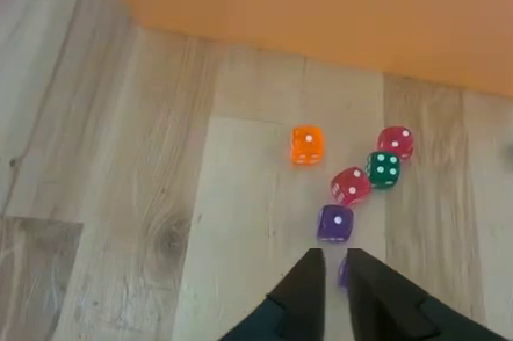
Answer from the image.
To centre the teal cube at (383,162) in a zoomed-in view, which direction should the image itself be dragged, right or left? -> left
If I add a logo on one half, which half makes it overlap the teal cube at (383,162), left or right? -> right
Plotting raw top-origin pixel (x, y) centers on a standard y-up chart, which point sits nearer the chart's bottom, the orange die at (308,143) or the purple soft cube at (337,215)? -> the orange die
